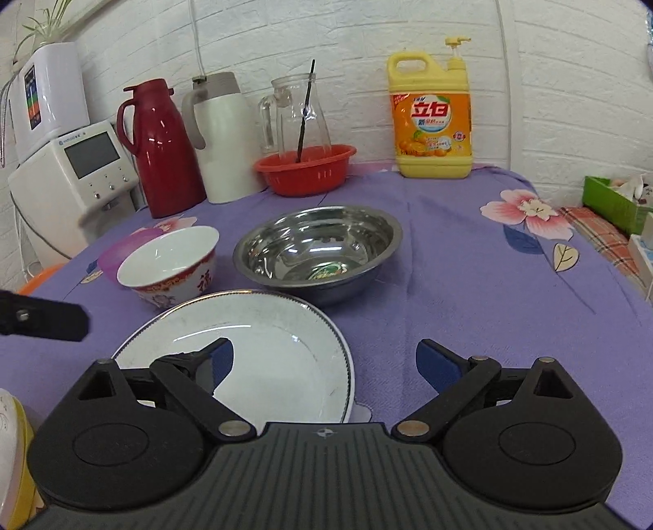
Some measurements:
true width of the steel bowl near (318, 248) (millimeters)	129
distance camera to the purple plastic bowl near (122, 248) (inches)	13.8
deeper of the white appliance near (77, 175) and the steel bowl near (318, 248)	white appliance
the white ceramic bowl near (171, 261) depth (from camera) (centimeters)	30.7
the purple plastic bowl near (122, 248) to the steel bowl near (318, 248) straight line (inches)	10.9
